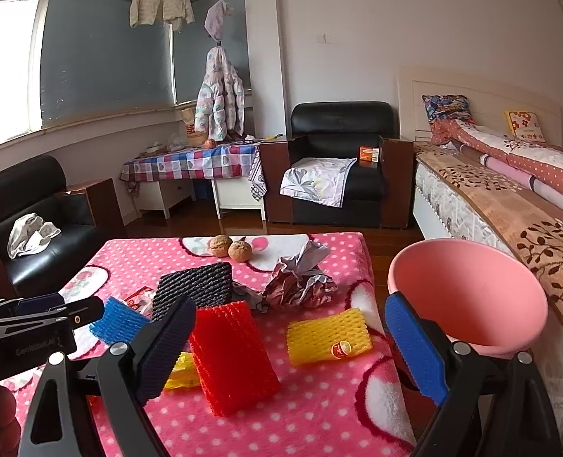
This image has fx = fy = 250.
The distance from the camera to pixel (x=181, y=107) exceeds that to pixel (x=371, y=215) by 87 centimetres.
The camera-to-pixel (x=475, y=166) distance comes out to 88 centimetres.
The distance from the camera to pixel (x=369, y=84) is 182 centimetres.
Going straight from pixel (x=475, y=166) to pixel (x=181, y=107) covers 268 centimetres.
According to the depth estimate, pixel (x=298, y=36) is 176 centimetres from the camera.
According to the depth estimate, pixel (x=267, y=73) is 192 centimetres from the camera.
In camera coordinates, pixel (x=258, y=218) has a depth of 187 centimetres.
